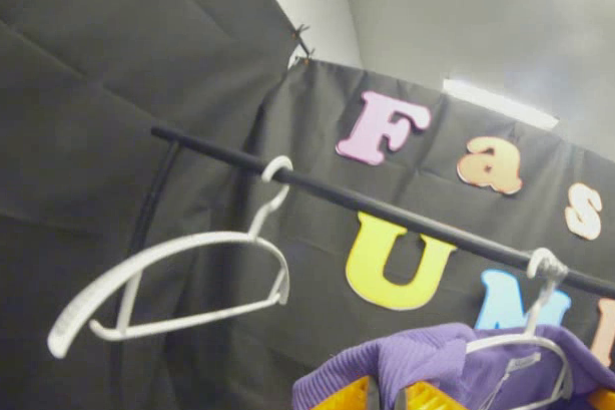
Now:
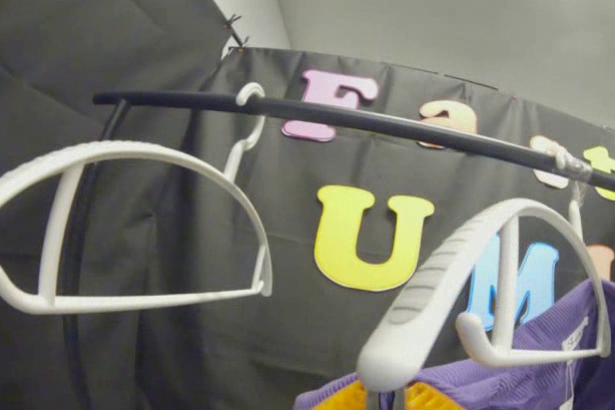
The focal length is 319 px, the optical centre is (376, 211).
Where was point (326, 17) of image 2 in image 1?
[397, 30]
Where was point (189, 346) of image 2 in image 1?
[219, 327]
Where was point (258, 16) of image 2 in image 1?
[329, 25]
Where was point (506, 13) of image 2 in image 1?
[573, 45]
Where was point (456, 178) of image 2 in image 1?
[490, 215]
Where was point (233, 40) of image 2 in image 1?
[301, 50]
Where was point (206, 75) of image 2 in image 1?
[273, 84]
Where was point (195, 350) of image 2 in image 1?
[224, 331]
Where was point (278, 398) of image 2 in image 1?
[283, 383]
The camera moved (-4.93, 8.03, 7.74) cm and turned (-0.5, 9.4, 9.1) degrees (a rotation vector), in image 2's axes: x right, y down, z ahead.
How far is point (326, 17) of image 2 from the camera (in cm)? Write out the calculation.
Same point in image 1: (397, 30)
Lens distortion: too large to triangulate
Depth ≈ 197.2 cm
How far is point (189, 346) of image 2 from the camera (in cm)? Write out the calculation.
Same point in image 1: (219, 327)
Lens distortion: too large to triangulate
Depth ≈ 69.6 cm
